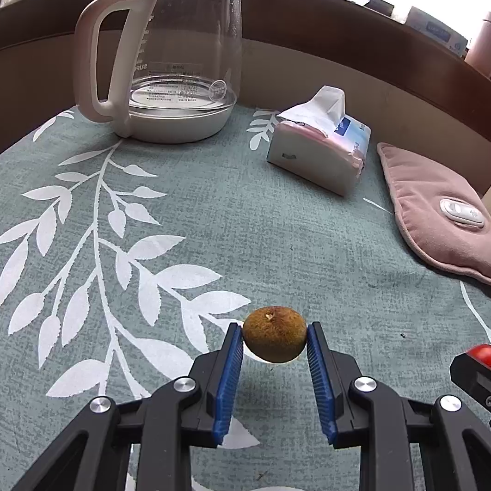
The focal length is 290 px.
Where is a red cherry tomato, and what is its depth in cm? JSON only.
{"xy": [486, 354], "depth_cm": 12.0}
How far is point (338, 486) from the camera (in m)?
0.103
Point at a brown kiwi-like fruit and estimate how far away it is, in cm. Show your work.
Location: (273, 331)
Edge pixels: (242, 334), (306, 334)
Size in pixels = 306 - 242 = 64 px
Actual size ≈ 2.6 cm
Depth = focal length × actual size / size in pixels = 290 × 2.6 / 64 = 11.8 cm
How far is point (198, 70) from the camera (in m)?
0.244
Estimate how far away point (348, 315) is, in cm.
17.8
